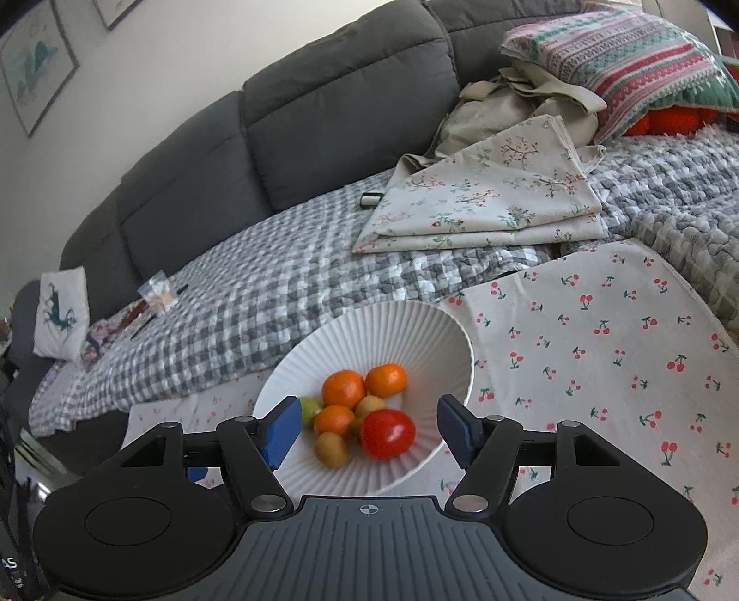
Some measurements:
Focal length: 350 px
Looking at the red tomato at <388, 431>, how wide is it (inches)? 1.5 in
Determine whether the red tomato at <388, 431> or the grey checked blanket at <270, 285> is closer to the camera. the red tomato
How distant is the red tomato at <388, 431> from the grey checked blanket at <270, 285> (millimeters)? 315 mm
